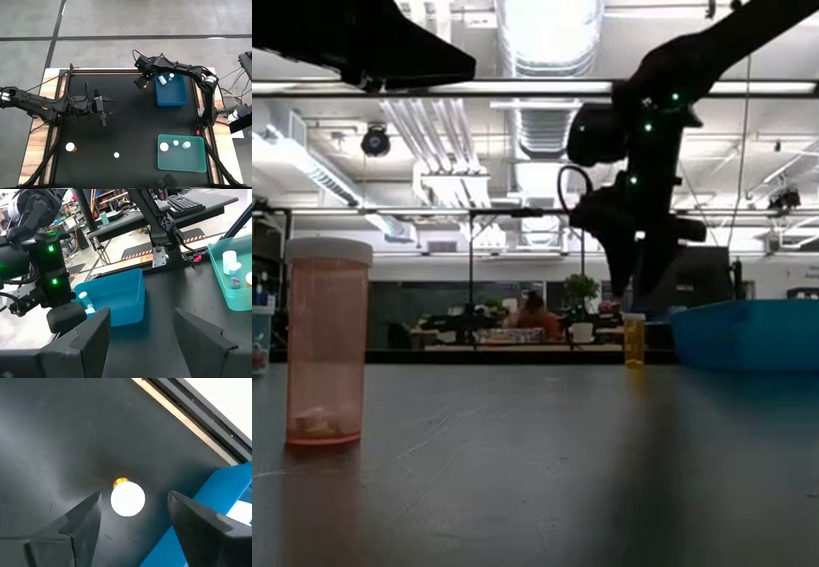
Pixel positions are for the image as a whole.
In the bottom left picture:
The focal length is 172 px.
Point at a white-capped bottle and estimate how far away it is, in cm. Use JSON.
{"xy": [127, 499], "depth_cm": 13.6}
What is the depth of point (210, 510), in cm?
7.6
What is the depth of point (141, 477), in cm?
19.8
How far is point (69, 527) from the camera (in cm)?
6.4
